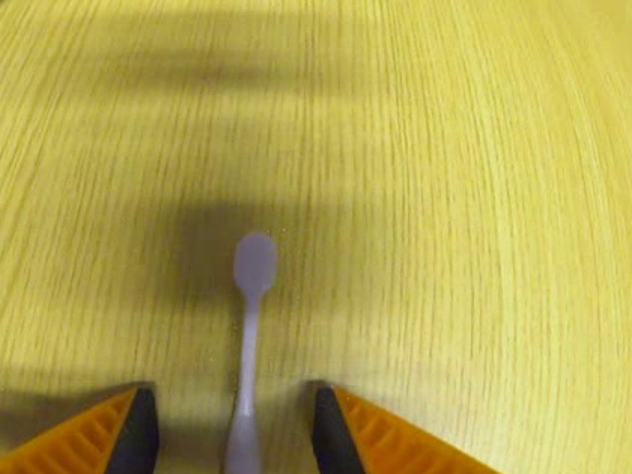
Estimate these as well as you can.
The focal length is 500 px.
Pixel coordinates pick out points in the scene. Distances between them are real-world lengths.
What distance separates the spot at pixel (367, 378) from the spot at pixel (605, 227)? -> Straight line: 13.4 cm.
So how far away from us is the spot at pixel (510, 184) in this picture? -> Somewhere near 19.6 cm.
Say which is nearer to the lens: the spot at pixel (503, 62) or the spot at pixel (367, 378). -> Closer: the spot at pixel (367, 378)
Camera-to-spot at pixel (92, 203) range? -> Around 16.9 cm.
Would the spot at pixel (605, 227) be farther from the viewpoint than the spot at pixel (230, 312)? True or false? -> true
Give an estimate of the distance between the spot at pixel (510, 184) and the spot at pixel (230, 312). -> The distance is about 12.9 cm.
how far away is the spot at pixel (501, 342) from the camera in this shot -> The spot at pixel (501, 342) sits about 17.3 cm away.
